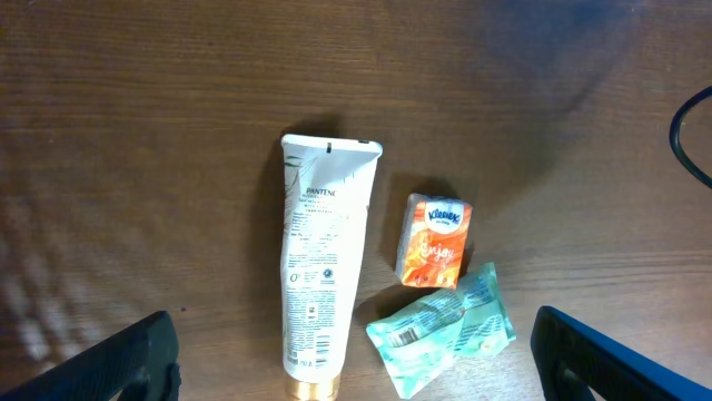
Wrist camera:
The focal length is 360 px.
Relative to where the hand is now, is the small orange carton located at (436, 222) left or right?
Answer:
right
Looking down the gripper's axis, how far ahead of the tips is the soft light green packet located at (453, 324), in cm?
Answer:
about 16.2 cm
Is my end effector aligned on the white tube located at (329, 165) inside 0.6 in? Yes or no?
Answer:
no
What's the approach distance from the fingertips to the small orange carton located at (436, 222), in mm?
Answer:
about 185 mm
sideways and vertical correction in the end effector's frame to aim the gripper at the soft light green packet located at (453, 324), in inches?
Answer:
3.3 in right, 6.3 in down
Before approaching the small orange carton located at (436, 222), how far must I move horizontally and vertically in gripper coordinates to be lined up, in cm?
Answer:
6.5 cm right, 7.2 cm down
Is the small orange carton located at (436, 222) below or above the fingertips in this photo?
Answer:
above
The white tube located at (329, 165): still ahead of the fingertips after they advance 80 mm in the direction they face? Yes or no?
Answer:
yes
